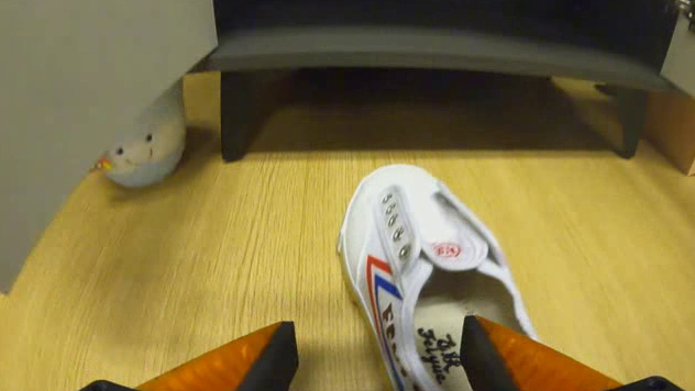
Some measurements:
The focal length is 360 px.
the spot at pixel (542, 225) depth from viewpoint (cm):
28
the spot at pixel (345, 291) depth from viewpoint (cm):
24
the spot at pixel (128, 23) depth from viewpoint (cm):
14
